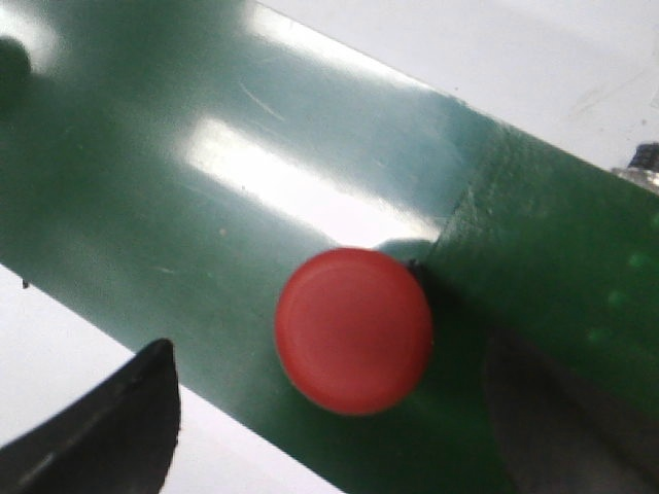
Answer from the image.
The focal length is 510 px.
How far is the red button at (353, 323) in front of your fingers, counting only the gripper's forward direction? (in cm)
1.6
